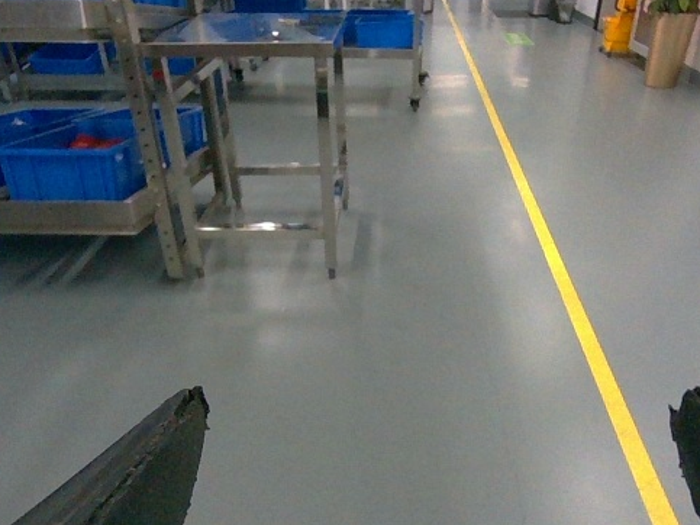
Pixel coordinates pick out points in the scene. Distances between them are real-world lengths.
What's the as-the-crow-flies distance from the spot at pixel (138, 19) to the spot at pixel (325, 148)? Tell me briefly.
About 0.64 m apart.
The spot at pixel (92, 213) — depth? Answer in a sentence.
That's 1.80 m.
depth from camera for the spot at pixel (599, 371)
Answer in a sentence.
That's 1.58 m.
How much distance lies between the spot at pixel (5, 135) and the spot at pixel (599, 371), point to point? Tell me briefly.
Straight line: 2.03 m.
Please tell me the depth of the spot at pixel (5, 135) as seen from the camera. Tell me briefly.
2.01 m from the camera.
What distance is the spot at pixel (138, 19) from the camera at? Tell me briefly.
Somewhere near 1.71 m.
